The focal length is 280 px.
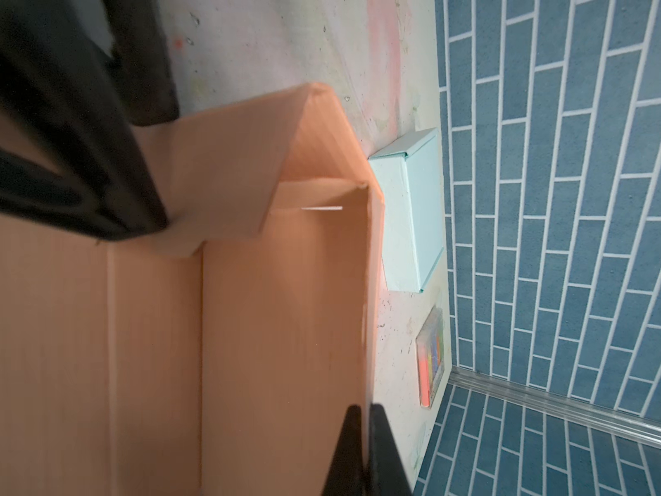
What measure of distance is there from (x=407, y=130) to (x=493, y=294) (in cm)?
41.6

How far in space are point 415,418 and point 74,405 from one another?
1.612 ft

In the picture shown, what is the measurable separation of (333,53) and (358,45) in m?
0.046

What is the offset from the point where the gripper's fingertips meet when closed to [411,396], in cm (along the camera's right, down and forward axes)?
(12.6, 17.8, 35.4)

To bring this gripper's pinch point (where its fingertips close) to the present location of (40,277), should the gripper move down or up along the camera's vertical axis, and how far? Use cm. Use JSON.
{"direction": "up", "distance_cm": 4.5}

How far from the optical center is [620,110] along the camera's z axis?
35.7cm

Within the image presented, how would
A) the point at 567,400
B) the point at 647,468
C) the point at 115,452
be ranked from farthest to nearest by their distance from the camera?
the point at 567,400 > the point at 647,468 > the point at 115,452

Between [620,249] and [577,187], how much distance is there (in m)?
0.126

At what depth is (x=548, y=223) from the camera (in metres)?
0.463

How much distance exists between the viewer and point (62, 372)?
10.6 centimetres

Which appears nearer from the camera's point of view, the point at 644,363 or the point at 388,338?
the point at 388,338

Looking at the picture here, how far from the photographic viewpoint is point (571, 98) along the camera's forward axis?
0.383 m

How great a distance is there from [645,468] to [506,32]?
2.578ft

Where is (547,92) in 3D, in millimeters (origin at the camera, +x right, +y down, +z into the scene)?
(328, -220, 397)

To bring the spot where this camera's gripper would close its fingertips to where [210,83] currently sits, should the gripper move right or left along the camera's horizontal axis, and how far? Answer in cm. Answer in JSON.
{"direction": "left", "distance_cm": 7.0}

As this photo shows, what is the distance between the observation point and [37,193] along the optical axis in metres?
0.066

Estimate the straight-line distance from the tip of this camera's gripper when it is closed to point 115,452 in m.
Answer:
0.102

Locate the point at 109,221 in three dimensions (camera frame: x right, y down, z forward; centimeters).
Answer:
(-5.1, -0.6, 7.3)

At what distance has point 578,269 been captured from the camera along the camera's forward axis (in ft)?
1.521

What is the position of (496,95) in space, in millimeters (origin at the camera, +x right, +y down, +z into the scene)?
(272, -232, 438)

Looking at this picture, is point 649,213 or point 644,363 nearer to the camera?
point 649,213

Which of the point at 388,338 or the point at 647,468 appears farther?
the point at 647,468

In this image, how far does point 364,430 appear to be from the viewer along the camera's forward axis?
7.7cm

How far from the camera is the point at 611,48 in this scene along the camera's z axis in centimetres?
34.1

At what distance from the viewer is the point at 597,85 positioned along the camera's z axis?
36.2 centimetres

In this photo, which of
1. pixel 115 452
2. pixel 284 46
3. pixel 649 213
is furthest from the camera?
pixel 649 213

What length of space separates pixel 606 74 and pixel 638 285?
12.95 inches
